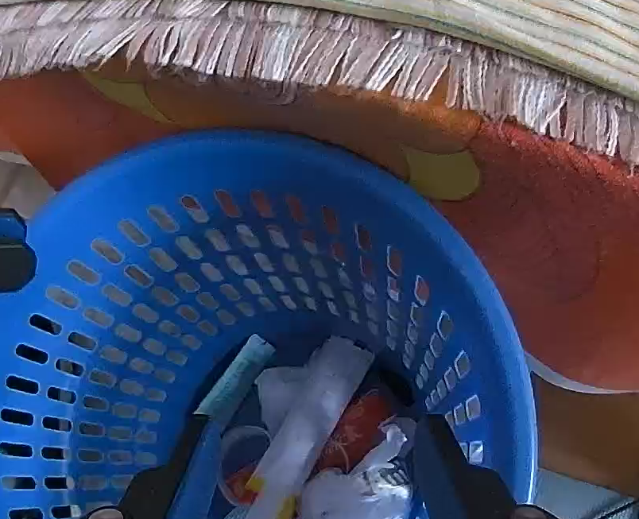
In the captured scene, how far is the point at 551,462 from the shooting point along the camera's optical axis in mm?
347

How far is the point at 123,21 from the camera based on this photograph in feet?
0.529

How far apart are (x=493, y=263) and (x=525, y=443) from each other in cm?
8.0

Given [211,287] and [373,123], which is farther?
[211,287]

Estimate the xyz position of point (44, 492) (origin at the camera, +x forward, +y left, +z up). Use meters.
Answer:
(0.213, 0.151, -0.124)

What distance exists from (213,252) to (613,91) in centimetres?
22.0

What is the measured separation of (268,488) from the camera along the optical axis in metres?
0.320

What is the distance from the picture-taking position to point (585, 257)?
0.152m

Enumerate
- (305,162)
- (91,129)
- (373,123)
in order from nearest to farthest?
(373,123) → (305,162) → (91,129)

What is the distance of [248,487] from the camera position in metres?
0.330

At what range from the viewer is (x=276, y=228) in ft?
0.825

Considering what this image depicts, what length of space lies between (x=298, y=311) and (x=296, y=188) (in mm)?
169

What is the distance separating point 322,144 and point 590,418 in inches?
13.32

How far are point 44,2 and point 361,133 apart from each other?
168mm

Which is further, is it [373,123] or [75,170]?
[75,170]

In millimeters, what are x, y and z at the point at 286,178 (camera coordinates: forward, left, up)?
(203, 14, 34)

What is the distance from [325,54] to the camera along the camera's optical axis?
13.9cm

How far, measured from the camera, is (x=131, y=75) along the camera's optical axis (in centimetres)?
16.4

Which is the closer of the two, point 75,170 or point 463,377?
point 463,377

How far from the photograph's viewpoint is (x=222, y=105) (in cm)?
17.5

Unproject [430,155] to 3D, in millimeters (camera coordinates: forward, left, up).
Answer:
(149, -35, 33)

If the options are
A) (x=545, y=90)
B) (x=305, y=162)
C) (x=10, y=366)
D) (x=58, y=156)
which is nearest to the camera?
(x=545, y=90)

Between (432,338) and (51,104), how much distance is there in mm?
225
